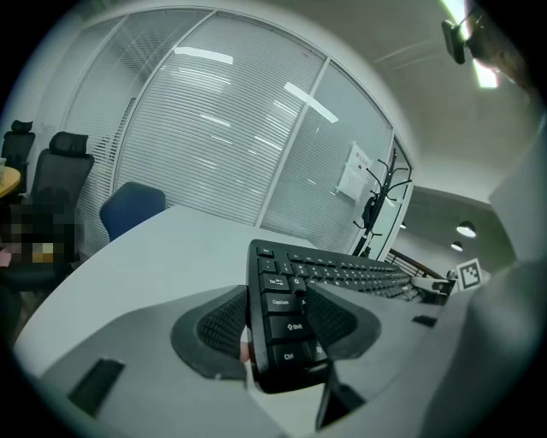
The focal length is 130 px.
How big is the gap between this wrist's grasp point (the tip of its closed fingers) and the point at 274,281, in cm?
0.8

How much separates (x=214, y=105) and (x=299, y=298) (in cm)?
95.5

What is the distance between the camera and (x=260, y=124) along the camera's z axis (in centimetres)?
68.8

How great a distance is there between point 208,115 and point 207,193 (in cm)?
47.3

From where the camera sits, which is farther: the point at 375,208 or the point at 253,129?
the point at 375,208

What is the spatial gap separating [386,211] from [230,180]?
1.91 metres

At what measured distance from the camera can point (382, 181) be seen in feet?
3.55

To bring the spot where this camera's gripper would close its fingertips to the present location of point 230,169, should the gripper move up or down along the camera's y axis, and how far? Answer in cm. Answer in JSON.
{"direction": "up", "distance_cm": 34.6}

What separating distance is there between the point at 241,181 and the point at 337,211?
2.703ft

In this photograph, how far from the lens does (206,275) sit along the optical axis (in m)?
0.29

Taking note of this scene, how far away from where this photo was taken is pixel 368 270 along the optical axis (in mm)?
157

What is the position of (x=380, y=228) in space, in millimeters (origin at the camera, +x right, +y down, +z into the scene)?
(1455, 143, 1443)

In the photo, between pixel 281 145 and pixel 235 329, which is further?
pixel 281 145

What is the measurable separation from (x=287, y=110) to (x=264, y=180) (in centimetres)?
50.2

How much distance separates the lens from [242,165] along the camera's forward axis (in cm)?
73.7

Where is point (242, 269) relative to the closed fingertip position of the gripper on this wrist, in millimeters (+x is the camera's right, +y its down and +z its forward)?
(-104, 106, 264)

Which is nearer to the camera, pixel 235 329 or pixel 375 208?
pixel 235 329

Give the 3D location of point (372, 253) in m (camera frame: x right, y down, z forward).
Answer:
(1.410, 0.506, 1.536)

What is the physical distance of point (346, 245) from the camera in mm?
1218

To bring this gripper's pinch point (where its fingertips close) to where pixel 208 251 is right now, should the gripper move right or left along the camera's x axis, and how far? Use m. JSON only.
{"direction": "left", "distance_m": 0.223}

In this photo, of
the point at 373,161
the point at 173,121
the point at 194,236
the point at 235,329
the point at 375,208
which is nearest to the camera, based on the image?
the point at 235,329

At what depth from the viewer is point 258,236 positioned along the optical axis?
704 mm

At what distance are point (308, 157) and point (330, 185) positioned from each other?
11.35 inches

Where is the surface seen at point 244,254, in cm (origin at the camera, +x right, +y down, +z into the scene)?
(-11.1, 13.7, 46.7)

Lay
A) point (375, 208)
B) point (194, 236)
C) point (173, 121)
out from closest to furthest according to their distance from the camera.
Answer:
1. point (194, 236)
2. point (173, 121)
3. point (375, 208)

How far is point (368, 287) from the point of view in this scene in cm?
13.5

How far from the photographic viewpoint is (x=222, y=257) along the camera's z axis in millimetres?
396
